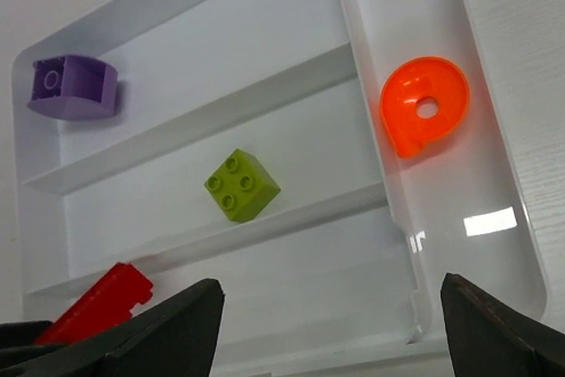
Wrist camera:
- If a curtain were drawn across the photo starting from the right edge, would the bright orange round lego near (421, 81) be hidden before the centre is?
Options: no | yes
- yes
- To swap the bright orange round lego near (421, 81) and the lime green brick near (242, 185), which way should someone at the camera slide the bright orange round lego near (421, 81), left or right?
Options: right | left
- left
